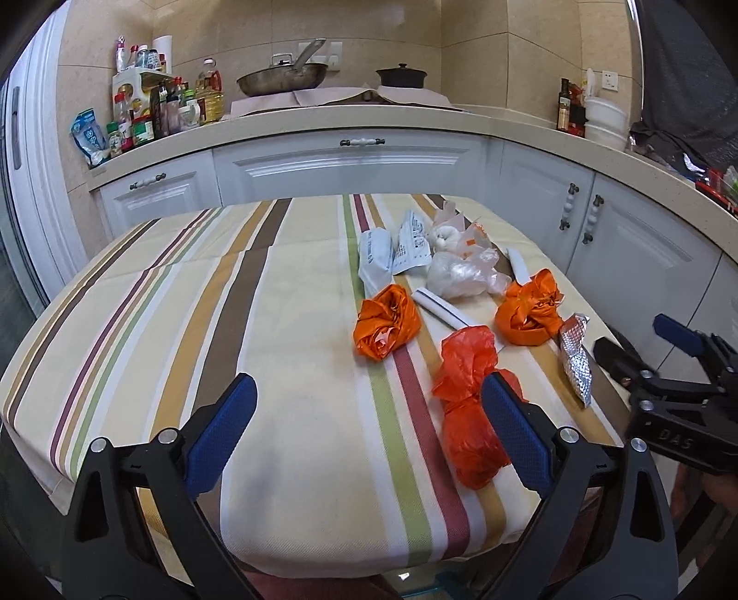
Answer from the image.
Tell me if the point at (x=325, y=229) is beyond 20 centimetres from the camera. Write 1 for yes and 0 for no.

1

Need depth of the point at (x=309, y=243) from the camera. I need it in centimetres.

34.1 centimetres.

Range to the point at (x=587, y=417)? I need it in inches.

5.6 inches.

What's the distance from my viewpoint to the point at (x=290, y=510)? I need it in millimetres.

112 millimetres.

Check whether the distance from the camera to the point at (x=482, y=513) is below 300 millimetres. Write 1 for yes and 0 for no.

1

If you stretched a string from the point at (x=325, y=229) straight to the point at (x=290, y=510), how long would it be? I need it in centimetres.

33.5 centimetres.

